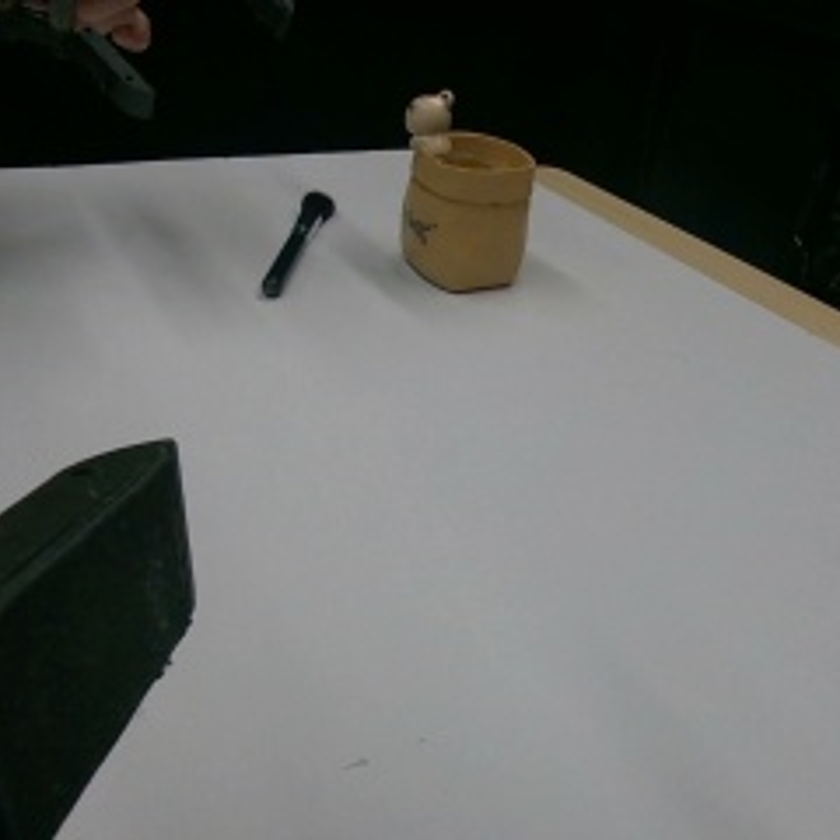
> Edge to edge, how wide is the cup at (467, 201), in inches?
2.9 inches.
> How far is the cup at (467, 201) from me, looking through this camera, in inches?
17.1 inches.
